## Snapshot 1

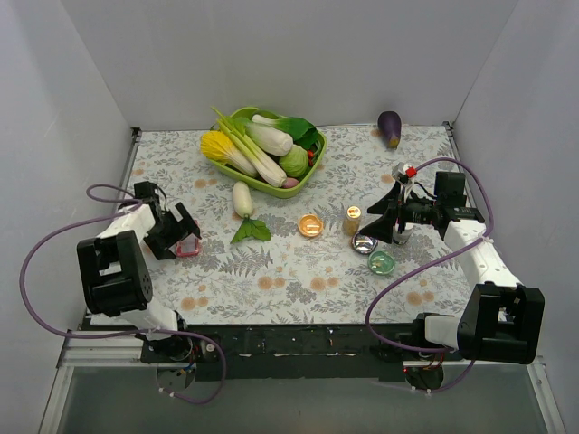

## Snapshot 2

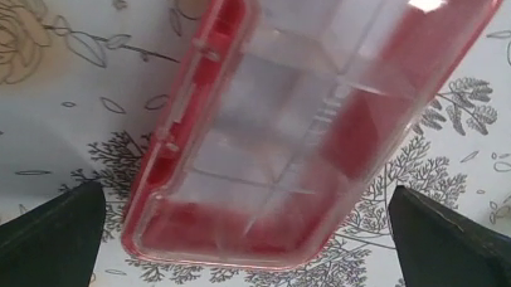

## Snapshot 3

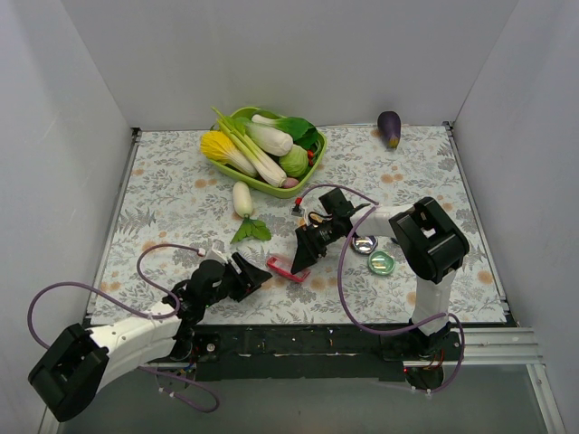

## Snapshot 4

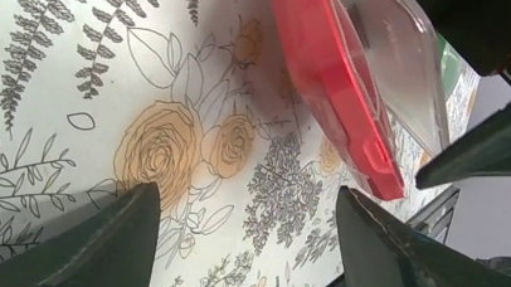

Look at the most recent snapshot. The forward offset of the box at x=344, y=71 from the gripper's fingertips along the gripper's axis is 0.017 m.
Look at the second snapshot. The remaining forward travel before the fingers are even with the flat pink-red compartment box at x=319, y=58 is 0.019 m.
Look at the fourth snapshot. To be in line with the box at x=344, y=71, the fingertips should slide 0.026 m right.
